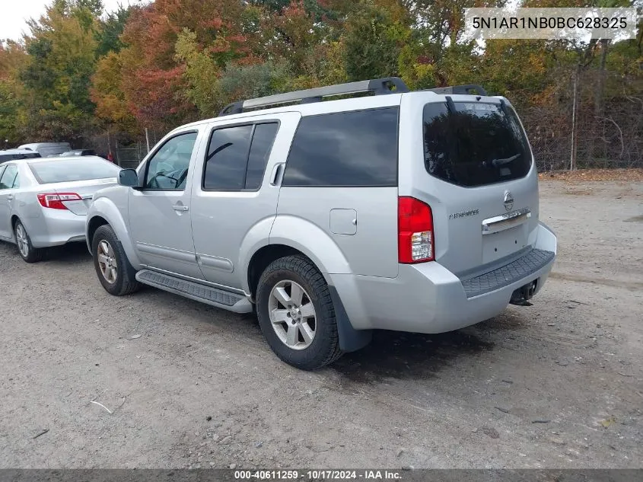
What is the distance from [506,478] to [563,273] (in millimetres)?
4060

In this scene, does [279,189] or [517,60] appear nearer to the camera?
[279,189]

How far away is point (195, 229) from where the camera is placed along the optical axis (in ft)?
15.8

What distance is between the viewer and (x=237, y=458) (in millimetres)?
3086

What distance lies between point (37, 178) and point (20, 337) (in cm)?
378

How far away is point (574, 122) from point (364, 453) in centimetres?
1474

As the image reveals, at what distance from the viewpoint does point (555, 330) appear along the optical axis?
4645mm

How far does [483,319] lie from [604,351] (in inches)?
49.6

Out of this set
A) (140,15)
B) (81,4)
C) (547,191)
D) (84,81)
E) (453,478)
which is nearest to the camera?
(453,478)

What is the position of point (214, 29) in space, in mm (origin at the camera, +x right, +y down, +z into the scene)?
(-4734, -9400, 23891)

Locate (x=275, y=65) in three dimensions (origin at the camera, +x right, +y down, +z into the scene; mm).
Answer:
(-1892, -7284, 22281)

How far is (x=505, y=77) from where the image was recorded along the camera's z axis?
1692 centimetres

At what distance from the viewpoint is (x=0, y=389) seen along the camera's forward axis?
4090 millimetres

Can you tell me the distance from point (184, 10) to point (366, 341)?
74.8 ft

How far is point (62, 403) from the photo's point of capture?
12.6 feet

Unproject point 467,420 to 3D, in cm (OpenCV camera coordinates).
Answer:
(91, 111, 334)

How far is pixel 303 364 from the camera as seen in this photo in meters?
4.02

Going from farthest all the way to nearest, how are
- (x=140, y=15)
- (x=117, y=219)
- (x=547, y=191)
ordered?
(x=140, y=15), (x=547, y=191), (x=117, y=219)

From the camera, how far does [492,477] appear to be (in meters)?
2.80

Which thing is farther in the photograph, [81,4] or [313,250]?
[81,4]

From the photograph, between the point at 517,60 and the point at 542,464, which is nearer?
the point at 542,464

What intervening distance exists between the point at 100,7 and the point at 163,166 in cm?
5430

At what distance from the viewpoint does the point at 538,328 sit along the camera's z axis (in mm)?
4711
